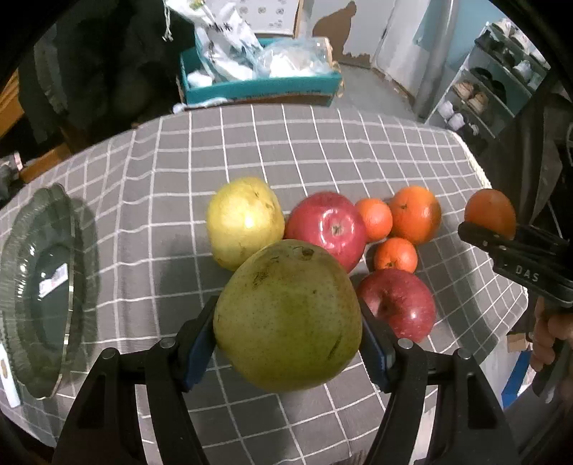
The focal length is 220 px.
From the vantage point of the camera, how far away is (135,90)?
1.252 ft

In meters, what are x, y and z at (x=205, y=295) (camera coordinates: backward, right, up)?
(-0.170, -0.066, -0.045)

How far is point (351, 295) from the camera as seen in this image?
0.081 meters

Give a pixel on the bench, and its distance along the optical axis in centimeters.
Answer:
[322,143], 26.6 centimeters

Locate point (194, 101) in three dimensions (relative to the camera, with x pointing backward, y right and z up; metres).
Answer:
(-0.335, -0.173, 0.269)

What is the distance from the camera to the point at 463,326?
0.189 meters

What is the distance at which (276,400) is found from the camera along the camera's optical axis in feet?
0.473

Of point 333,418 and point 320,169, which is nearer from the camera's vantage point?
point 333,418

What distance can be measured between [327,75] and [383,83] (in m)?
1.351

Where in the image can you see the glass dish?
(36,286)

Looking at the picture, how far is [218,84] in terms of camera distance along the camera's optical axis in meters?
0.321

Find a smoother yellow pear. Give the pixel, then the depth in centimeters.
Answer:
(242, 222), 14.4 centimeters

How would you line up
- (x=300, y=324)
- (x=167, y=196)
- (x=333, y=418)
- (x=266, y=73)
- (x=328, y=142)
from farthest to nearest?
1. (x=266, y=73)
2. (x=328, y=142)
3. (x=167, y=196)
4. (x=333, y=418)
5. (x=300, y=324)

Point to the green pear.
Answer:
[287,315]

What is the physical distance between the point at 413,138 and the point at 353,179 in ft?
0.564

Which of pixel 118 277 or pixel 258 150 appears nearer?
pixel 118 277

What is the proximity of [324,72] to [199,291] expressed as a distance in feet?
1.668

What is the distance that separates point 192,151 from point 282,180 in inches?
4.34

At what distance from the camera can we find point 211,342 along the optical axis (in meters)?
0.086

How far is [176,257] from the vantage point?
174 millimetres

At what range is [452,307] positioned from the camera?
0.203 metres
